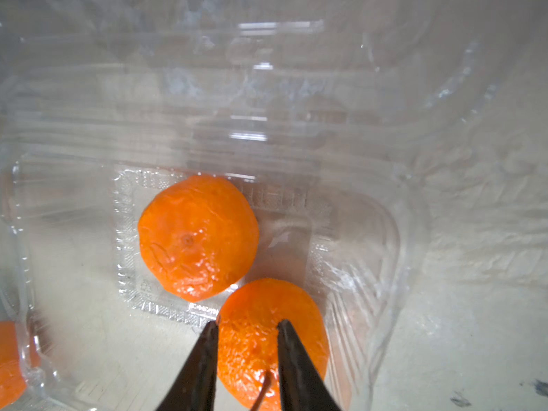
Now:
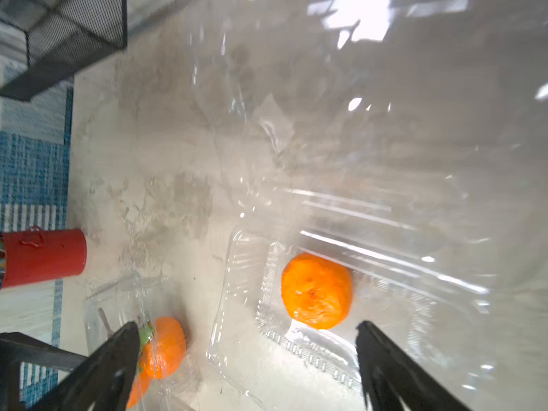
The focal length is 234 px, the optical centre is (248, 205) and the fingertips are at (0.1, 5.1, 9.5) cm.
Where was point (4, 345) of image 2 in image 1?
out of view
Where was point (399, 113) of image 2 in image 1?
out of view
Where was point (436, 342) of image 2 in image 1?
[341, 261]
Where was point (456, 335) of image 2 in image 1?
[363, 245]
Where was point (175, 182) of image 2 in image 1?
out of view
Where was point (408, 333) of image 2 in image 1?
[309, 258]
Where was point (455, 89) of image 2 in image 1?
out of view
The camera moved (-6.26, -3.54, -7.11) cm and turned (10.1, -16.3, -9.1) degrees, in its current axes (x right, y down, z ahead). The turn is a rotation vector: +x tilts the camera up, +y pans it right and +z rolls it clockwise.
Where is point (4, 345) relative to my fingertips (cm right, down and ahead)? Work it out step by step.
In image 1: out of view, so can't triangulate
Depth ~ 16.1 cm
Right of the camera ~ -16.8 cm
Down from the camera ~ 9.0 cm
From the fingertips = (right, down, depth) - fingertips = (-16.8, 9.0, 16.1) - (0.1, 5.1, 9.5) = (-16.9, 3.9, 6.6) cm
Is that point where the fingertips would close? no
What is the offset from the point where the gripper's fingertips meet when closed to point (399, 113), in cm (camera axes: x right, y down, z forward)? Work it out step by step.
In image 1: out of view, so can't triangulate
Depth ~ 18.9 cm
Right of the camera ~ 12.2 cm
Down from the camera ~ -7.0 cm
From the fingertips = (right, down, depth) - fingertips = (12.2, -7.0, 18.9) - (0.1, 5.1, 9.5) = (12.1, -12.1, 9.4) cm
Is that point where the fingertips would close? no
